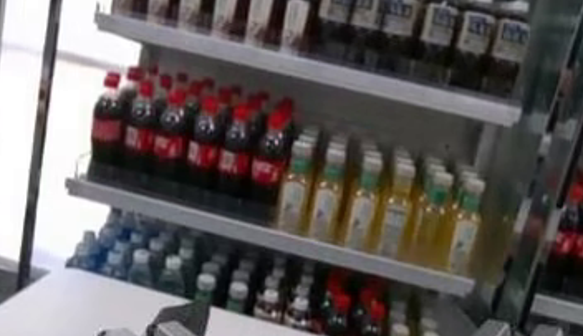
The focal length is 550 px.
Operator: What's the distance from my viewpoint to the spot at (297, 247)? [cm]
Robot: Approximately 111.6 centimetres.
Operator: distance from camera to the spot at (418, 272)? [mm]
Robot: Around 1095 millimetres.
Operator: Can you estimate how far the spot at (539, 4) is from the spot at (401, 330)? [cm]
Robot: 71.8 centimetres
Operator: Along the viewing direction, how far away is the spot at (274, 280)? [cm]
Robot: Approximately 123.3 centimetres.
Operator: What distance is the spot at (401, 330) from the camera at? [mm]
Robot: 1140 millimetres or so.
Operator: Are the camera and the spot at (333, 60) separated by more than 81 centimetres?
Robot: Yes
